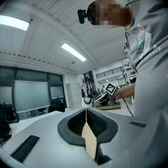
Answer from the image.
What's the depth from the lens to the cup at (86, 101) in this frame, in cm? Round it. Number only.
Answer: 32
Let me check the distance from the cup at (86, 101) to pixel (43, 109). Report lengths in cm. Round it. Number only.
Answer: 285
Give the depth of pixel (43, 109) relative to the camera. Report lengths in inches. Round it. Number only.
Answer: 76
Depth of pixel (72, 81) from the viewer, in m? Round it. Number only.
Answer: 3.63
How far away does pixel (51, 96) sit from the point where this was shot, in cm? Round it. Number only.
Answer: 239
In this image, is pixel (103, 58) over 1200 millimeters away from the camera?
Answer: Yes
